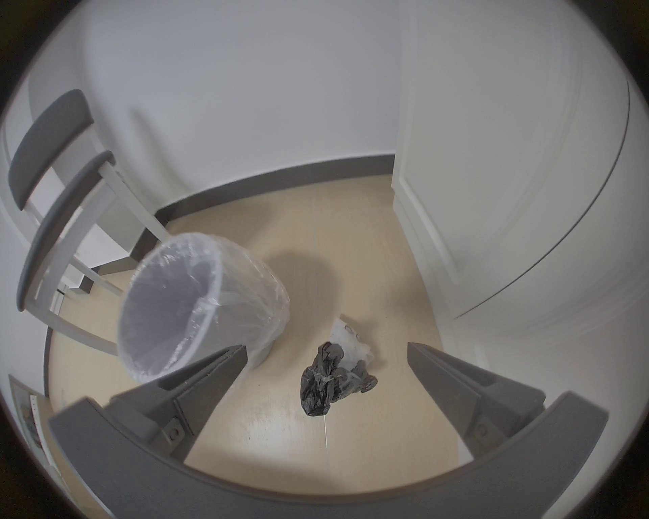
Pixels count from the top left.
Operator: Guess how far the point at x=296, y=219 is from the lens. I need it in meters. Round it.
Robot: Looks like 0.58 metres.
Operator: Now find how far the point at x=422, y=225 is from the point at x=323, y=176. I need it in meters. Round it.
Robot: Looks like 0.46 metres.
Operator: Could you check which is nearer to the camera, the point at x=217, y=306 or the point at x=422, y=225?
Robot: The point at x=217, y=306 sits closer.
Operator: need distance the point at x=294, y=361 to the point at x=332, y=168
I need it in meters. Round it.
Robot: I'd say 0.64 metres.
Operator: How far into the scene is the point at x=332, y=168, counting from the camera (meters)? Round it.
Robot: Maybe 0.62 metres.
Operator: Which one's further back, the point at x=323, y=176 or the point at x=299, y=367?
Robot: The point at x=323, y=176 is deeper.
